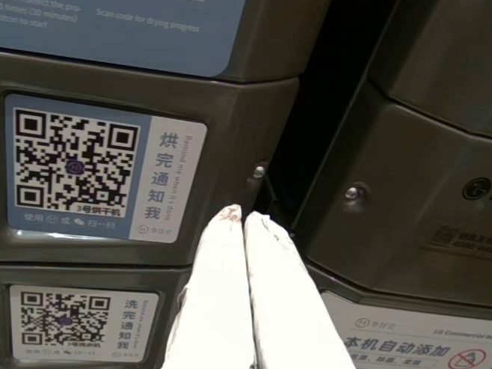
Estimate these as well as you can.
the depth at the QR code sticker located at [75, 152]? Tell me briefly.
In camera coordinates, the QR code sticker located at [75, 152] has a depth of 255mm.
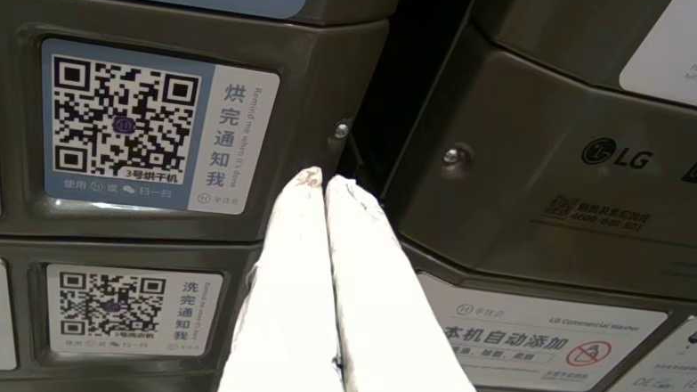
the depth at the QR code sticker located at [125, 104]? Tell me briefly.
In camera coordinates, the QR code sticker located at [125, 104] has a depth of 256mm.
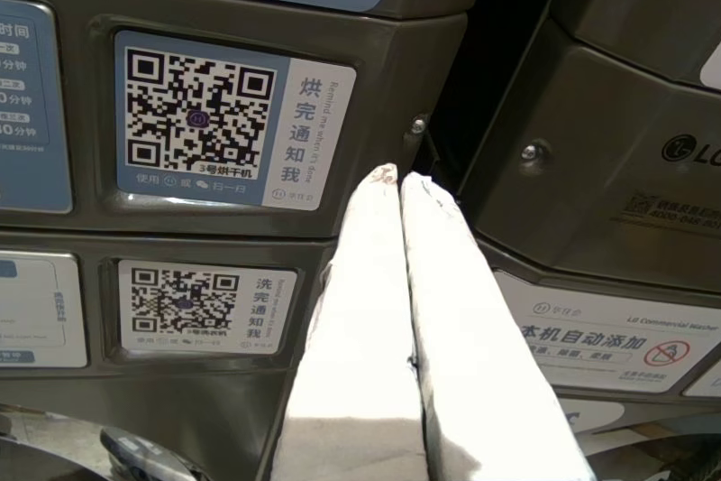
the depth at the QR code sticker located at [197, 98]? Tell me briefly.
In camera coordinates, the QR code sticker located at [197, 98] has a depth of 256mm.
